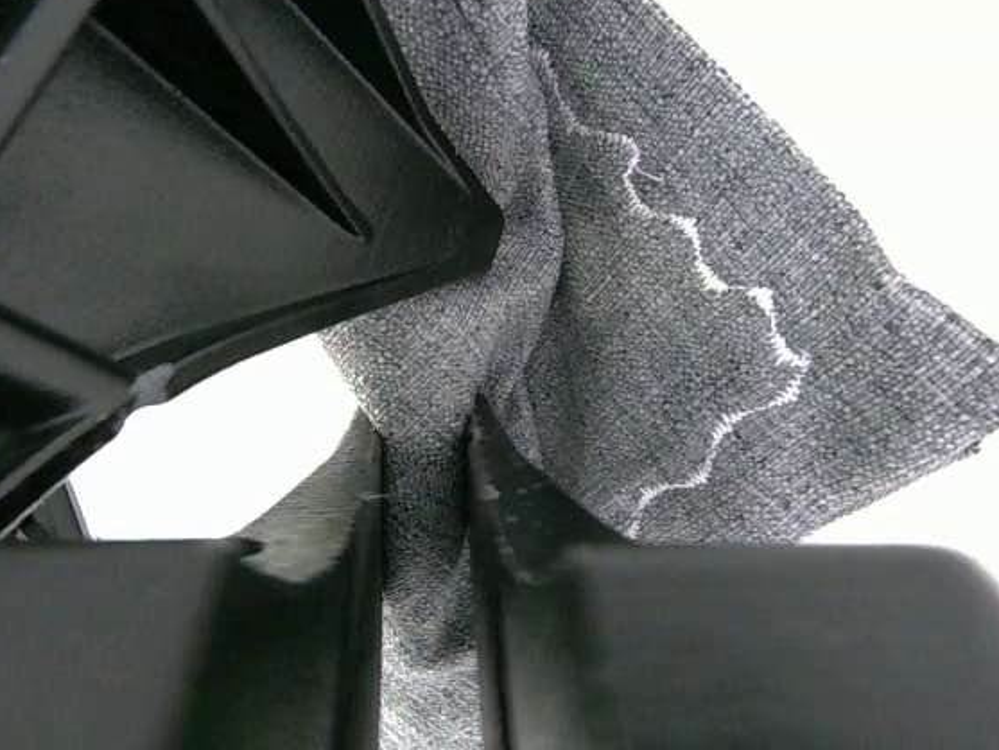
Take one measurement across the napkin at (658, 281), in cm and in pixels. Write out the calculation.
Physical size ≈ 8.5 cm
Endpoints: (329, 330), (881, 248)
Size in pixels = √((881 - 329)² + (330 - 248)²) = 558 px
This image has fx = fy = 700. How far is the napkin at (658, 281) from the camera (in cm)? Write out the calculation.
Depth = focal length × physical size / size in pixels = 700 × 8.5 / 558 = 10.7 cm
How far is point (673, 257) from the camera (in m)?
0.115
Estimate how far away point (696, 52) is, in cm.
10.6
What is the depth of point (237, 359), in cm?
7.8
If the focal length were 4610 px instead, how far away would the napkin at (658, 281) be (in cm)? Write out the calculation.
Depth = focal length × physical size / size in pixels = 4610 × 8.5 / 558 = 70.2 cm
